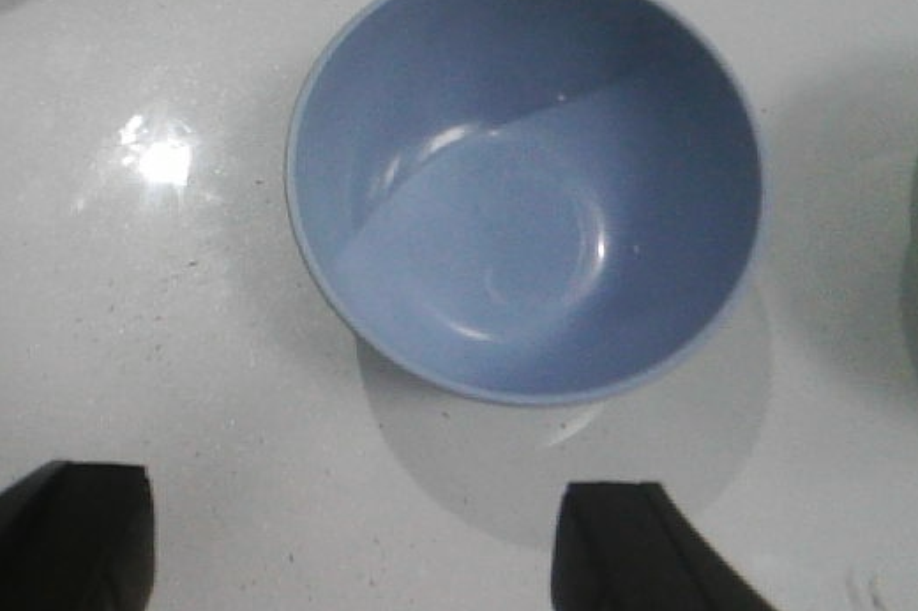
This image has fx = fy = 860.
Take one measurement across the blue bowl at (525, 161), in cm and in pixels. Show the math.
Physical span ≈ 13.1 cm
Edges: (288, 182), (759, 182)
Span in the image = 759 − 288 = 471 px
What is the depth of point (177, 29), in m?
0.32
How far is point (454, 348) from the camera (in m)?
0.29
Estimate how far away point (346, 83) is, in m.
0.27
